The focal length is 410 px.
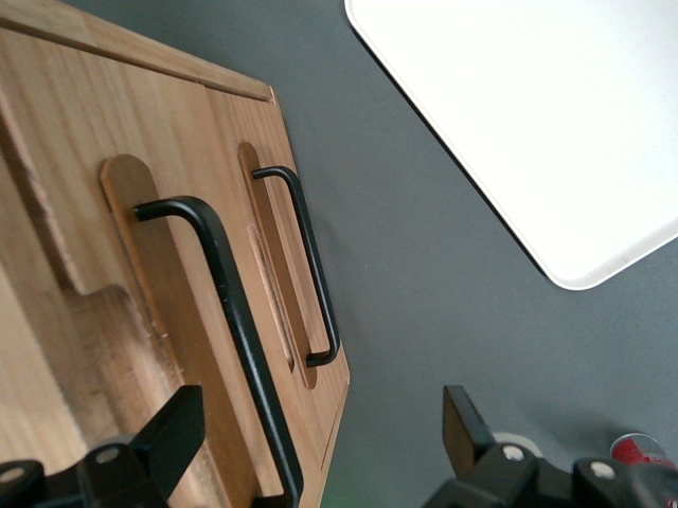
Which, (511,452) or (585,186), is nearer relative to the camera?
(511,452)

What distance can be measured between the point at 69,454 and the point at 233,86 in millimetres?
267

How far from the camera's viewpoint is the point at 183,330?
0.185 metres

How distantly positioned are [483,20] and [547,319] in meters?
0.306

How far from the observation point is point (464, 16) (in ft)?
1.214

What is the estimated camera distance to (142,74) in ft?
0.648

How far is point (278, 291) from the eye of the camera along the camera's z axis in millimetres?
313

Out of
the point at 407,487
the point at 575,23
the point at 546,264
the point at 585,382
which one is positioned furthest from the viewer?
the point at 407,487

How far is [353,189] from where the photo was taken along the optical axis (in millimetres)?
434

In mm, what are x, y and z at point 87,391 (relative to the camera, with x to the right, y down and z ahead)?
(-85, 45, 134)

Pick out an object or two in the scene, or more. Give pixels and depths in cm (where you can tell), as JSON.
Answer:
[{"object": "like handle", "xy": [315, 265], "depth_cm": 32.3}, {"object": "thin black wire handle", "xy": [228, 306]}]

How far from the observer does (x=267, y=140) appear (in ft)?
1.184

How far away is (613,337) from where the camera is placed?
1.419 feet

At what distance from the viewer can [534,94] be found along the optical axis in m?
0.379

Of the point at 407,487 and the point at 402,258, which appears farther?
the point at 407,487

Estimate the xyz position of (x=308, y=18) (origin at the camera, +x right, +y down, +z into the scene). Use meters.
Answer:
(-0.034, -0.229, 0.392)

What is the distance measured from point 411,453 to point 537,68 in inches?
18.09

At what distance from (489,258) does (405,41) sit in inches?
9.14
